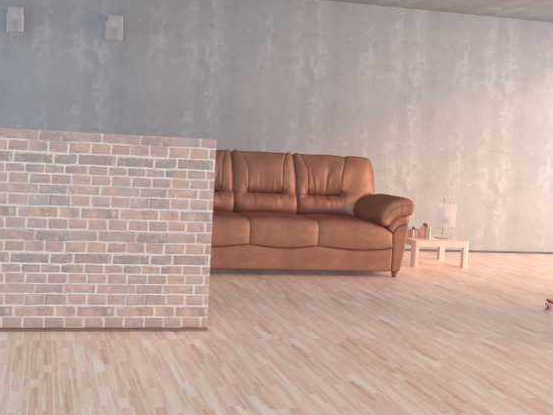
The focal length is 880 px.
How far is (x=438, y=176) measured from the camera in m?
9.13

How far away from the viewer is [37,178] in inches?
180

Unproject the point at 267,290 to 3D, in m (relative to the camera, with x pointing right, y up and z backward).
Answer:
(-0.06, -0.59, -6.28)

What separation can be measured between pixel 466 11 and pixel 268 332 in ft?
16.9

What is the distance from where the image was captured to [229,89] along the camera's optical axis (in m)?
8.49

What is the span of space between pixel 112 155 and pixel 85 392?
147 centimetres

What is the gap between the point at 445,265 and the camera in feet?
26.7

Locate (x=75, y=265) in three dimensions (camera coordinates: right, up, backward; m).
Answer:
(-1.06, -0.31, -4.66)

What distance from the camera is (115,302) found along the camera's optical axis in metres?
4.74

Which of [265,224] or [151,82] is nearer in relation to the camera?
[265,224]

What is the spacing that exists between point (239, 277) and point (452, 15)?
3950 mm

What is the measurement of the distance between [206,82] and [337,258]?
2403 mm

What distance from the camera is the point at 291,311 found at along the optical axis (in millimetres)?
5566

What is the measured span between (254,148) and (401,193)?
63.7 inches

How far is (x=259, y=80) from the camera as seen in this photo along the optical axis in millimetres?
8558

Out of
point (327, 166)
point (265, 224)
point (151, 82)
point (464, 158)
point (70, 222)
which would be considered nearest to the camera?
point (70, 222)

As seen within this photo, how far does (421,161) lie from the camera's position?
9069 millimetres

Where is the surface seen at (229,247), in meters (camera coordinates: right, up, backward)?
(-0.36, -0.31, -6.84)

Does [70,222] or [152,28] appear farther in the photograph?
[152,28]

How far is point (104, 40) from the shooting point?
8.15 meters

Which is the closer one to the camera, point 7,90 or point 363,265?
point 363,265

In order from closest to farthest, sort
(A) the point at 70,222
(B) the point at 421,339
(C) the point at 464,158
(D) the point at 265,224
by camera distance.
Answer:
(A) the point at 70,222, (B) the point at 421,339, (D) the point at 265,224, (C) the point at 464,158

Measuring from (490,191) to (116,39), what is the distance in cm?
417
